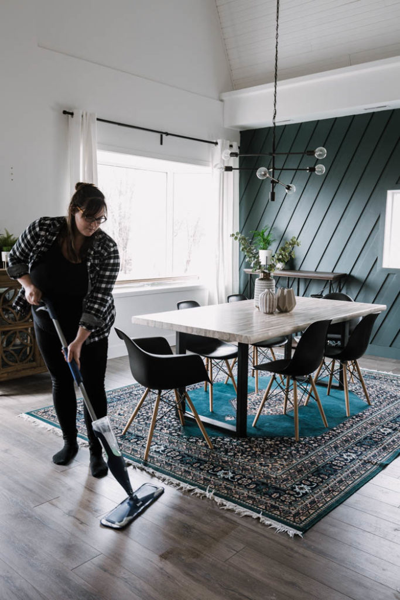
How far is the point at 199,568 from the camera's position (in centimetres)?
206

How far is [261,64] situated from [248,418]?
4644 mm

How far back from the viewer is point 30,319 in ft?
14.7

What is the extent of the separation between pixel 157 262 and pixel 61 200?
1.85 meters

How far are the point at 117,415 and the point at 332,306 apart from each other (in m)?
2.01

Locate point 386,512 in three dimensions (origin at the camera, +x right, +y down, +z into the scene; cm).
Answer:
(89, 102, 252)

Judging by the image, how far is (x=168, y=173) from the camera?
263 inches

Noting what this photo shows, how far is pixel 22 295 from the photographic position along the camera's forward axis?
2855 mm

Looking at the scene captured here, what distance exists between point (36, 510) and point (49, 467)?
46 cm

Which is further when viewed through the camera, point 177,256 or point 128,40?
point 177,256

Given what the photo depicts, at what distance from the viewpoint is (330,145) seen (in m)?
6.16

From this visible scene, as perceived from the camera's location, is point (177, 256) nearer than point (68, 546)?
No

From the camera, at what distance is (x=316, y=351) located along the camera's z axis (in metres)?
3.46

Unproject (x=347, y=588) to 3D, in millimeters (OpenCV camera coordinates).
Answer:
(548, 1072, 1955)

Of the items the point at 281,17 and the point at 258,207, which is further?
the point at 258,207

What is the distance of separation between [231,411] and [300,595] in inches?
81.1

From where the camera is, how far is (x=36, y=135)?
4.85 metres

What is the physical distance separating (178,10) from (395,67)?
2.56 meters

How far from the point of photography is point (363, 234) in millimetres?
5977

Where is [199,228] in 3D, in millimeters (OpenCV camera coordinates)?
(-8, -967, 7094)

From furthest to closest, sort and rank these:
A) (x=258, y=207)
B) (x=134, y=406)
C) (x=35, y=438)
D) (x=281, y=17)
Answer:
(x=258, y=207)
(x=281, y=17)
(x=134, y=406)
(x=35, y=438)

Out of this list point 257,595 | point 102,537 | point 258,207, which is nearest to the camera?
point 257,595

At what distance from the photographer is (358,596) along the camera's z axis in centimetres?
191
